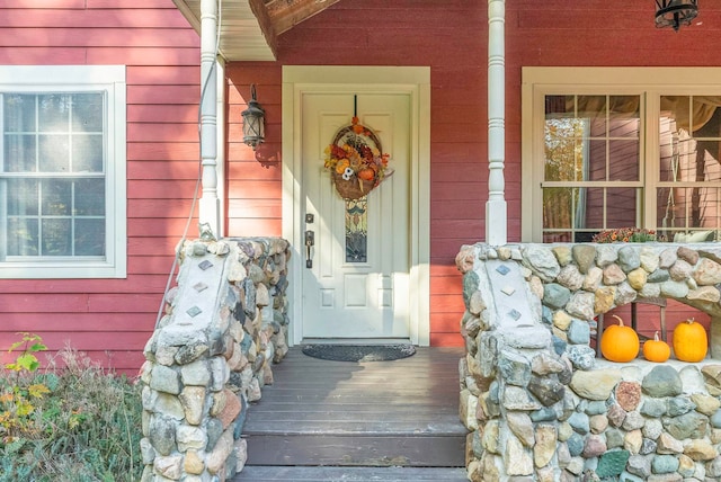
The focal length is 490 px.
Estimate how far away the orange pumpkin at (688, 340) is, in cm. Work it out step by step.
Edge pixels: (690, 318), (690, 362)
Real size ≈ 22.2 cm
Size in the image = 362 − 318 = 44 px
Distance = focal length × real size / size in the image = 490 × 22.2 / 44 = 247.2 cm
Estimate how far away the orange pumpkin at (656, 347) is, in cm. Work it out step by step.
Edge pixels: (656, 331), (656, 362)
Real size ≈ 15.5 cm
Size in the image = 362 − 331 = 31 px
Distance = focal length × real size / size in the image = 490 × 15.5 / 31 = 245.0 cm
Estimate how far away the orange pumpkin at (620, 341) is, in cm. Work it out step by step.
Edge pixels: (616, 315), (616, 362)
Real size ≈ 23.6 cm
Size in the image = 362 − 315 = 47 px
Distance = focal length × real size / size in the image = 490 × 23.6 / 47 = 246.0 cm
